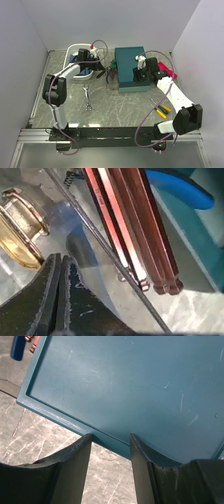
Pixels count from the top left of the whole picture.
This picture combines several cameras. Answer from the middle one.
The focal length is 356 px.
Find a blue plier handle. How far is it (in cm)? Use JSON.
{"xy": [180, 190], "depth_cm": 23.0}
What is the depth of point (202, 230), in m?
0.261
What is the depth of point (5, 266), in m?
0.268
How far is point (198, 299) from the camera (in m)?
0.389
